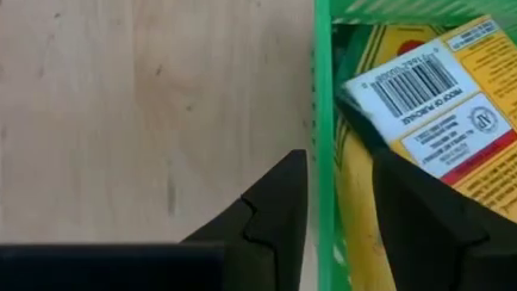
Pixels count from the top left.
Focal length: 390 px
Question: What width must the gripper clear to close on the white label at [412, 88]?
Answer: 2.1 cm.

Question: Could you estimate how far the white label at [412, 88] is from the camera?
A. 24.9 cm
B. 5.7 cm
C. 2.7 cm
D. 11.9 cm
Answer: D

